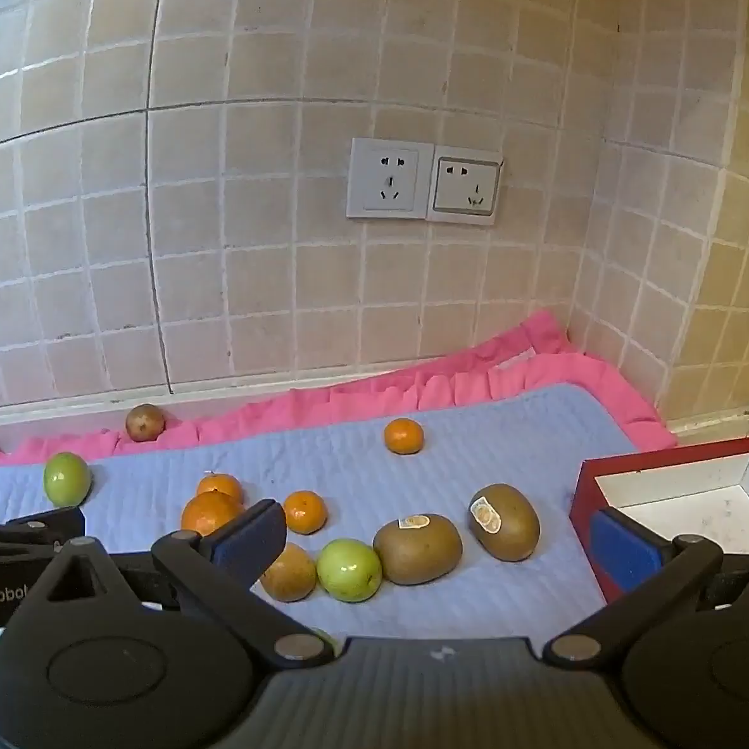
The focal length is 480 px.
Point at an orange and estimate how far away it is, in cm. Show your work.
Location: (306, 510)
Edges: (301, 490), (310, 533)
Size in pixels = √((310 - 301)² + (533 - 490)²) = 44 px
Physical size ≈ 3.6 cm
Distance from the camera = focal length · physical size / size in pixels = 480 · 3.6 / 44 = 39.3 cm
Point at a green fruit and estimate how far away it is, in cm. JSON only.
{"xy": [66, 473], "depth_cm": 32.8}
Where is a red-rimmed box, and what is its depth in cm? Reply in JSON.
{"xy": [735, 493], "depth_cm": 43.7}
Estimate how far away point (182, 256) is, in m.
0.411
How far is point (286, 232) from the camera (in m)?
0.443
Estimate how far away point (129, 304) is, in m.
0.409
